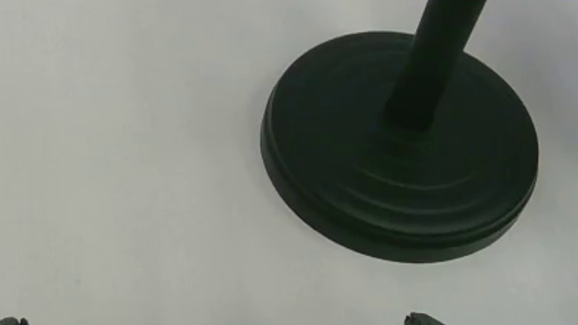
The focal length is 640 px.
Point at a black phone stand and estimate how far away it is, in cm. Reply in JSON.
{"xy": [399, 131], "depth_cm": 24.9}
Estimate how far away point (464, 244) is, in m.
0.235
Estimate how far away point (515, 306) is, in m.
0.231
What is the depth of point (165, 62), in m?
0.287
